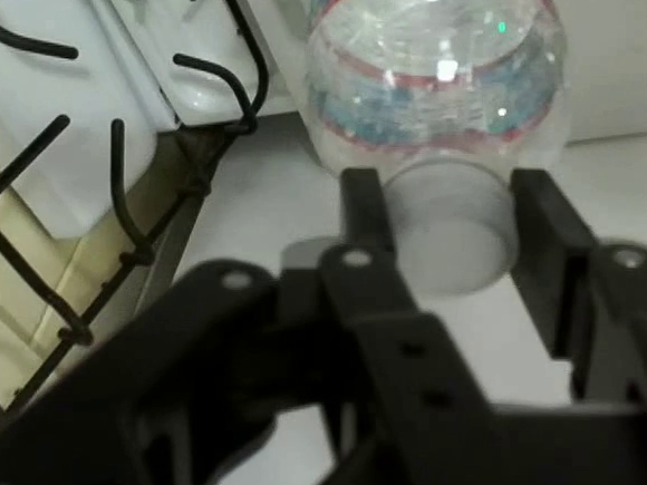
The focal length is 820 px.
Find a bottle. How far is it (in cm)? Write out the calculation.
Pixel: (437, 34)
Opposite edges: (309, 37), (561, 29)
Size in pixels = √((561 - 309)² + (37 - 29)²) = 252 px
Real size ≈ 5.7 cm
Depth = focal length × real size / size in pixels = 820 × 5.7 / 252 = 18.5 cm
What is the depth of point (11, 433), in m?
0.09
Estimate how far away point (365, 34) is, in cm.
18.3
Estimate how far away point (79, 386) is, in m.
0.10
